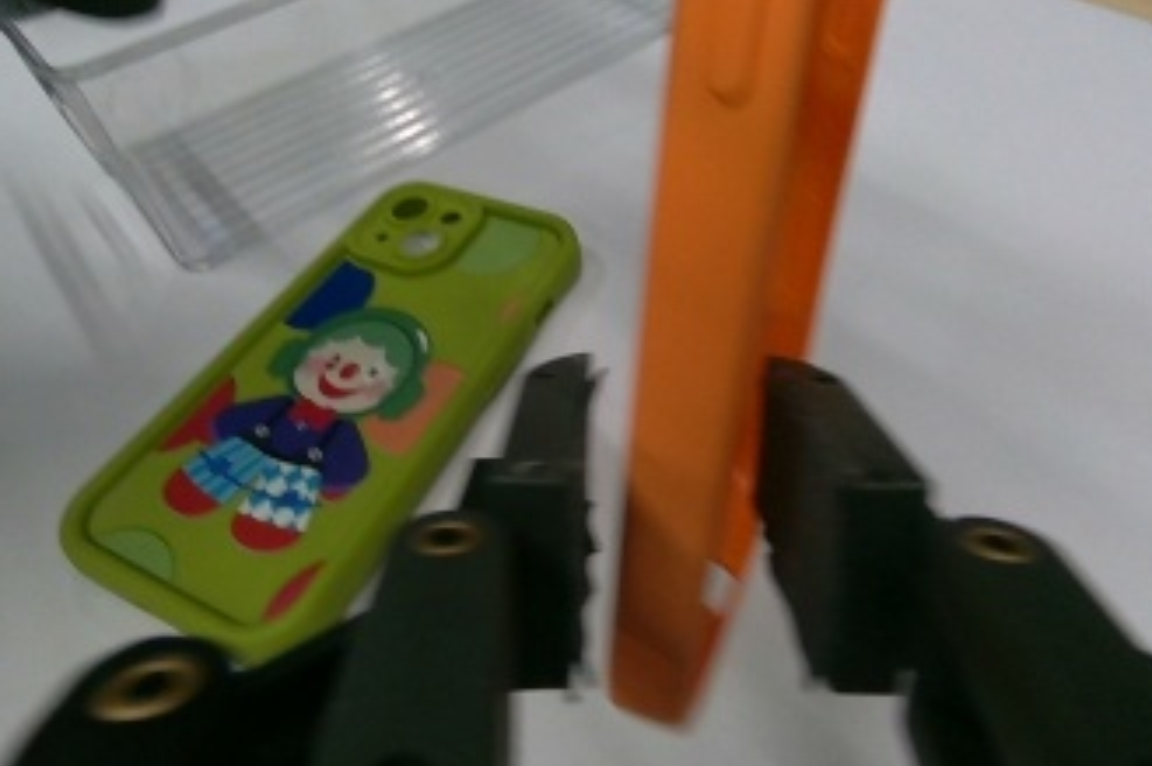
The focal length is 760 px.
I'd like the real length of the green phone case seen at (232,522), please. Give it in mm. In real life, the green phone case seen at (232,522) is about 148 millimeters long.
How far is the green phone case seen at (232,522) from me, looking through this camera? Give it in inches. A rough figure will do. The green phone case seen at (232,522) lies at roughly 7 inches from the camera.
